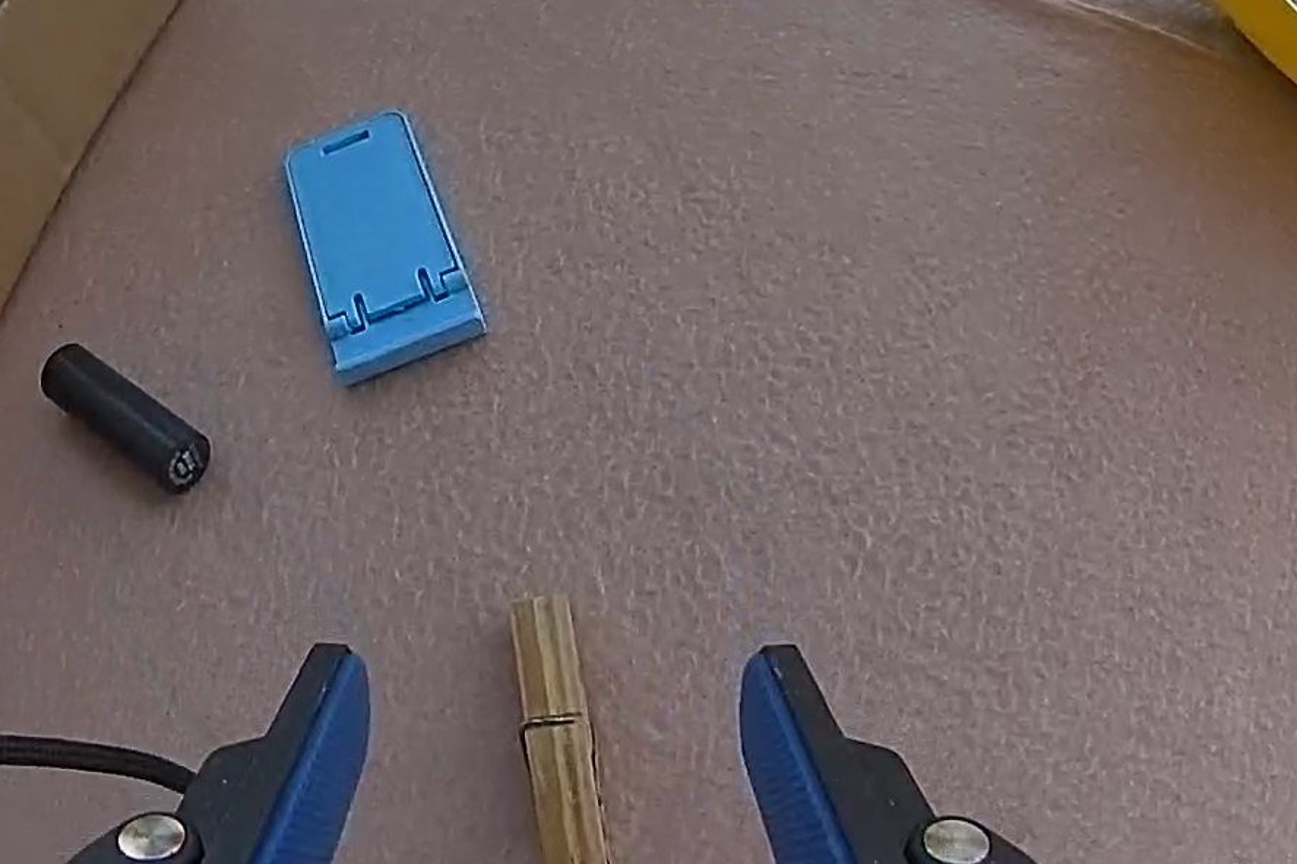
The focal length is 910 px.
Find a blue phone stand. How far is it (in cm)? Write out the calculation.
Pixel: (380, 241)
Opposite edges: (308, 273), (447, 219)
Apparent span = sqrt((447 - 308)^2 + (273 - 219)^2) = 149 px
Physical span: about 3.7 cm
Depth = focal length * physical span / apparent span = 910 * 3.7 / 149 = 22.6 cm
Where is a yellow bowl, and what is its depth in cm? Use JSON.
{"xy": [1264, 0], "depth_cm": 17.4}
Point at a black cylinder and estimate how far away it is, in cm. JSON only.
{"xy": [127, 420], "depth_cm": 19.6}
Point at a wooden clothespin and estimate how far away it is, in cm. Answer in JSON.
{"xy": [562, 749], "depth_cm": 16.0}
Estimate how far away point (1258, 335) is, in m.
0.18
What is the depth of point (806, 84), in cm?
22.9
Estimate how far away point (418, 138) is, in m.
0.23
